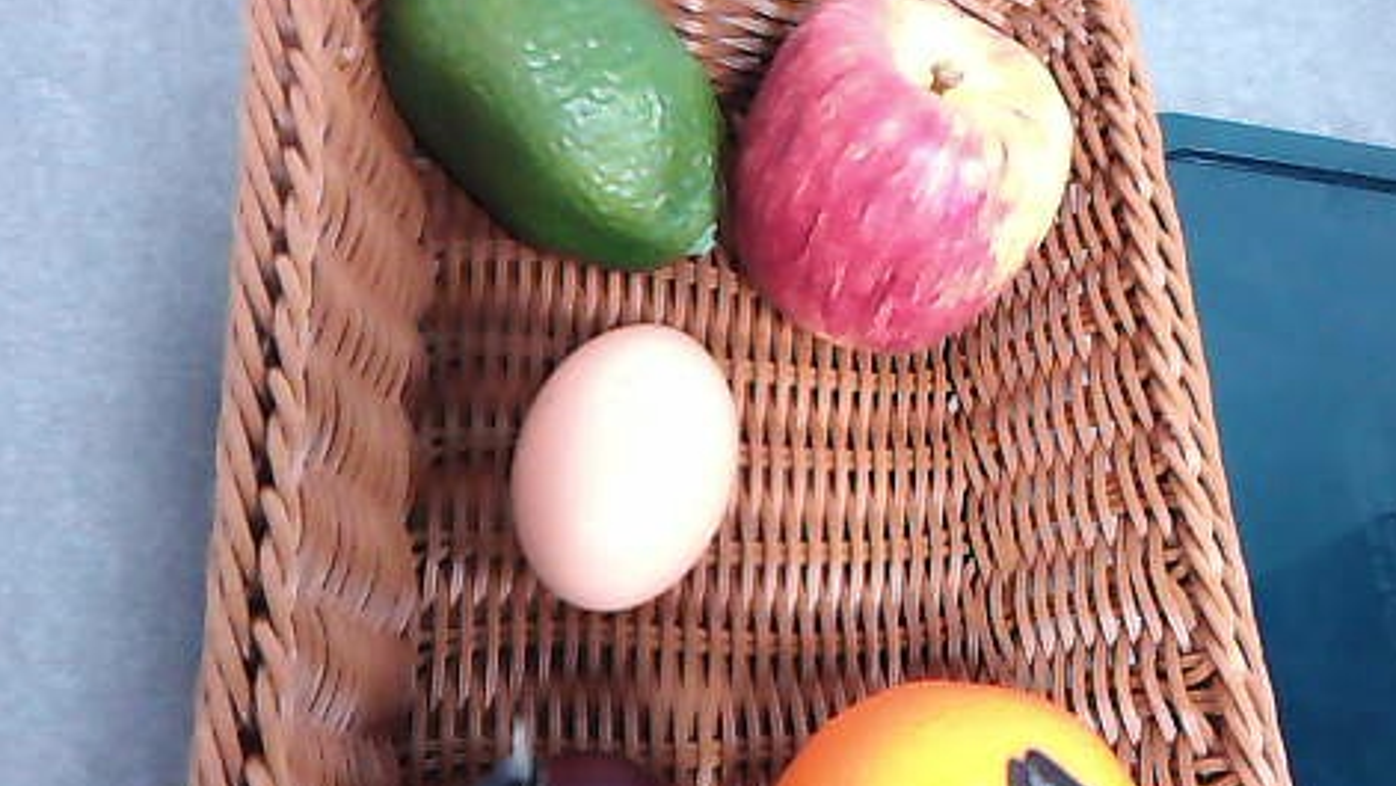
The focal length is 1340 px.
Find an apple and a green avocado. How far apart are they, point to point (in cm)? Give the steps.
Apple: pixel (899, 167), depth ≈ 27.0 cm
Green avocado: pixel (549, 87), depth ≈ 26.8 cm
Offset in the image plane ≈ 7.1 cm
Depth offset = 27.0 - 26.8 = 0.2 cm
Distance = sqrt(offset in the image plane^2 + depth offset^2) = sqrt(7.1^2 + 0.2^2) = 7.1 cm
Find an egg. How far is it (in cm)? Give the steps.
Location: (623, 467)
Edges: (625, 327), (625, 612)
Size in the image = 612 - 327 = 285 px
Physical size ≈ 5.7 cm
Depth = focal length * physical size / size in the image = 1340 * 5.7 / 285 = 26.8 cm
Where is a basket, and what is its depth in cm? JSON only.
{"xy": [339, 446], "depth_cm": 24.1}
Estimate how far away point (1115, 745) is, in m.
0.286
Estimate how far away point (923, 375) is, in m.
0.335
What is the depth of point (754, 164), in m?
0.289
